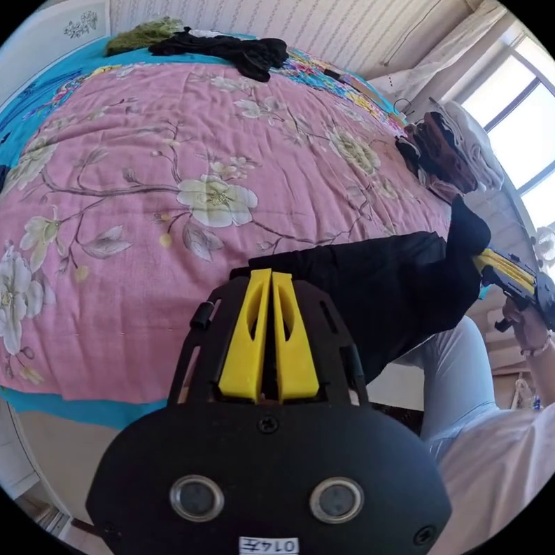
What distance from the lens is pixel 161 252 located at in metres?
0.21

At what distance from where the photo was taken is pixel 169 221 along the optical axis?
222 millimetres

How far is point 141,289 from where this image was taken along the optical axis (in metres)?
0.19

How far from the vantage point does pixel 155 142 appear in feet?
0.80

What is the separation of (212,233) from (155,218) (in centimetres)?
7.8

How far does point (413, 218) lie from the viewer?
0.46m

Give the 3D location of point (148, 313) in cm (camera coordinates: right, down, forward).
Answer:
(-14.1, 4.0, 18.7)

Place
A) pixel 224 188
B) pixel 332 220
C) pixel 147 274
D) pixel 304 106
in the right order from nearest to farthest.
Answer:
pixel 147 274, pixel 224 188, pixel 332 220, pixel 304 106

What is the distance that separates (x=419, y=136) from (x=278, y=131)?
71.4 centimetres

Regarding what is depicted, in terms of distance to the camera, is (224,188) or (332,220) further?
(332,220)

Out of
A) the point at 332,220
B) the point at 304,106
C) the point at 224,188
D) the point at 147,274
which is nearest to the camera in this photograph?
the point at 147,274

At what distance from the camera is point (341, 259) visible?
0.28 meters

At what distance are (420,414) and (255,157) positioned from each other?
0.81m

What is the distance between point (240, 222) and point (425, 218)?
0.59 m

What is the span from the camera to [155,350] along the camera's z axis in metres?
0.18

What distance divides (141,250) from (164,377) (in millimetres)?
148

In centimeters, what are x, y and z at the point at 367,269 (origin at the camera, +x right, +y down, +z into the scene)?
(14.5, -1.3, 29.6)

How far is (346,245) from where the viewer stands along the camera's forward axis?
0.30 meters

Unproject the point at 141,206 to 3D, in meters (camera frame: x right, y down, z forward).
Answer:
(-0.179, -0.091, 0.211)

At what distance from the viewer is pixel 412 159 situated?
2.037ft

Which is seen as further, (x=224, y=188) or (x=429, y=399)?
(x=429, y=399)

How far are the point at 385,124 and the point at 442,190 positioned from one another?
516 mm
